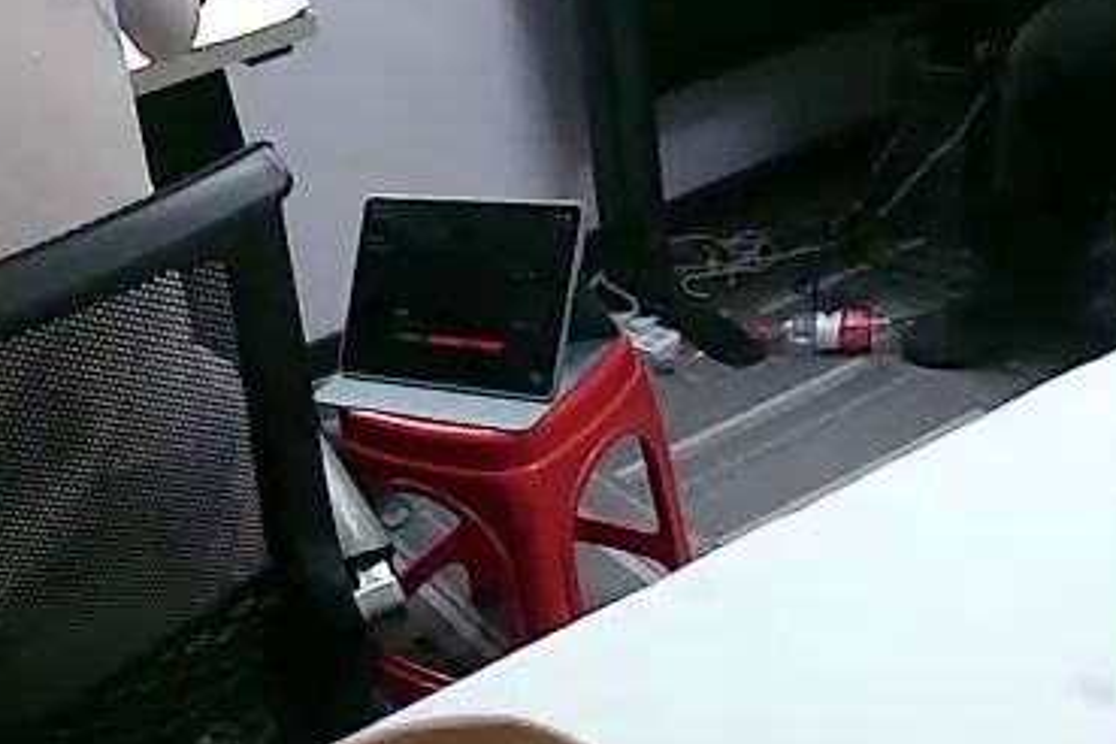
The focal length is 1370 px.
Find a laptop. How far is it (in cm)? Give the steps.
Pixel: (464, 310)
Edges: (353, 293), (611, 326)
Size in the image = sqrt((611 - 353)**2 + (326 - 293)**2) = 260 px
Physical size ~ 23.8 cm
Depth = focal length * physical size / size in the image = 1370 * 23.8 / 260 = 125.4 cm
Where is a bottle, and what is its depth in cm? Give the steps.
Pixel: (839, 331)
Edges: (757, 331), (902, 331)
Size in the image = 902 - 757 = 145 px
Physical size ~ 20.2 cm
Depth = focal length * physical size / size in the image = 1370 * 20.2 / 145 = 190.9 cm
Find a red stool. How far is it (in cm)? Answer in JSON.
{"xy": [509, 485], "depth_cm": 115.3}
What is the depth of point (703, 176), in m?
2.27
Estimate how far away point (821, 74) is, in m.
2.27
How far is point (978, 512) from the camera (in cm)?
53.9
